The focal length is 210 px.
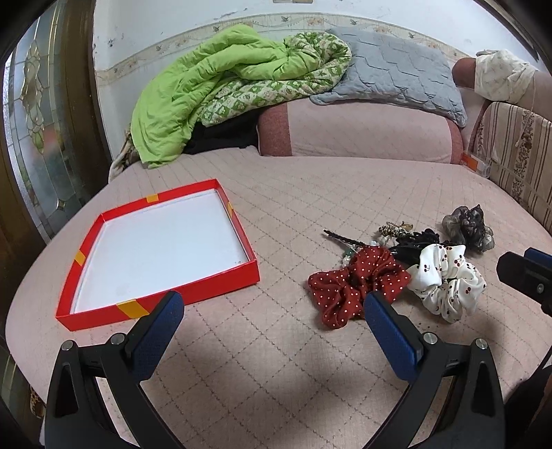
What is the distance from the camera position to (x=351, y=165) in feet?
1.685

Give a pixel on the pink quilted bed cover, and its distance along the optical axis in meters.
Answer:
[276,363], 0.151 meters

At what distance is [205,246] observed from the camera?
269mm

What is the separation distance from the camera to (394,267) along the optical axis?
0.173m

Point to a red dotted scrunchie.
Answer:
(352, 287)

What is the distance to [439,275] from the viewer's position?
0.153 m

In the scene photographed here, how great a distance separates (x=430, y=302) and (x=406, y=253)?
0.078 metres

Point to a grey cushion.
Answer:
(397,66)

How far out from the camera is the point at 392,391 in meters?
0.114

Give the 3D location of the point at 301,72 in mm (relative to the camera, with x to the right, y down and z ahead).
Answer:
(83, -499, 527)

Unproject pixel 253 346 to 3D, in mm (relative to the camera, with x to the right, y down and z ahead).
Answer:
(-18, 99, 164)

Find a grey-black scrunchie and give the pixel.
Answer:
(469,228)

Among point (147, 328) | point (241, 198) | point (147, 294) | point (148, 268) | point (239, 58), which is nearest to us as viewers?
point (147, 328)

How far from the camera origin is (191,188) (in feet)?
1.278

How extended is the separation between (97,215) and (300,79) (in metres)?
0.717

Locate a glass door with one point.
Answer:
(31, 138)

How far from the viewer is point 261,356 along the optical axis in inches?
6.15

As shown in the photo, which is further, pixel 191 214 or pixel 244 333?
pixel 191 214

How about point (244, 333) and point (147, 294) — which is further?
point (147, 294)

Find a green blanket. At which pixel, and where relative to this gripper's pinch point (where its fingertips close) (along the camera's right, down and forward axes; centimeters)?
(214, 79), offset (-20.8, -55.8, 44.8)

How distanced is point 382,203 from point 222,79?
663 mm

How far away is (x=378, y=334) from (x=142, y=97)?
0.952m

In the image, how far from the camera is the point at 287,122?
23.20 inches
